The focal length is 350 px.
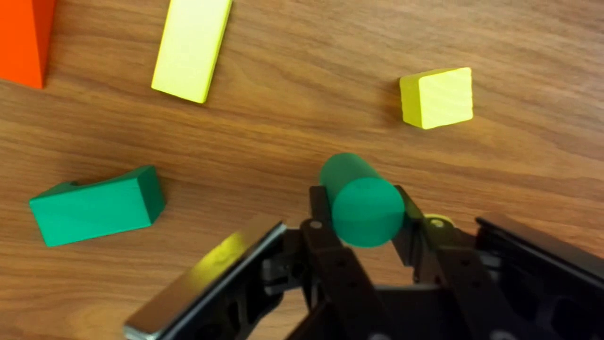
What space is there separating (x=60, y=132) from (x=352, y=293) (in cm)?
21.3

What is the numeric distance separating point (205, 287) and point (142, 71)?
0.16 m

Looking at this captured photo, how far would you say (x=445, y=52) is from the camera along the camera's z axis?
21.4 cm

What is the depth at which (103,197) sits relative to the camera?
0.20 meters

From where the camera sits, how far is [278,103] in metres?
0.22

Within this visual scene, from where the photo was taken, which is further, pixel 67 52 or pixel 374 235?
pixel 67 52

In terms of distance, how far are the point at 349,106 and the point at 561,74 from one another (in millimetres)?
138

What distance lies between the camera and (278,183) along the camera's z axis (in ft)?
0.76

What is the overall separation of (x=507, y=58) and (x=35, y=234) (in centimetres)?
32.6

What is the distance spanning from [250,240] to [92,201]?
0.432 feet

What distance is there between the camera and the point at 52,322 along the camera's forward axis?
0.25m

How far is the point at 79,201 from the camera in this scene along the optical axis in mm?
196

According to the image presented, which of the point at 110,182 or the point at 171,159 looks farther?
the point at 171,159

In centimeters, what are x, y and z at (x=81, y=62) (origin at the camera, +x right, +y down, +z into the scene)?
(-12.9, -6.4, 20.3)

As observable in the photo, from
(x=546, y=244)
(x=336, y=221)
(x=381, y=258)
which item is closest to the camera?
(x=546, y=244)

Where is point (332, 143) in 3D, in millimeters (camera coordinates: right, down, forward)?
(20, -18, 226)

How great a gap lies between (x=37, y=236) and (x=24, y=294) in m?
0.05

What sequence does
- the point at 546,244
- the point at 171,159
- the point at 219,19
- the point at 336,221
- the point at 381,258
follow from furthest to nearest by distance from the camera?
the point at 381,258, the point at 171,159, the point at 219,19, the point at 336,221, the point at 546,244

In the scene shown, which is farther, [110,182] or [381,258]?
[381,258]

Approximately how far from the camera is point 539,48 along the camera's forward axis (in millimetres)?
217

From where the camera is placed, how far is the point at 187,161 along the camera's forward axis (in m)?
0.22

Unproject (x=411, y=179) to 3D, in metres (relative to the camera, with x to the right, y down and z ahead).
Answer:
(0.074, 0.006, 0.236)

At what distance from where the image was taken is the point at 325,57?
0.21 m
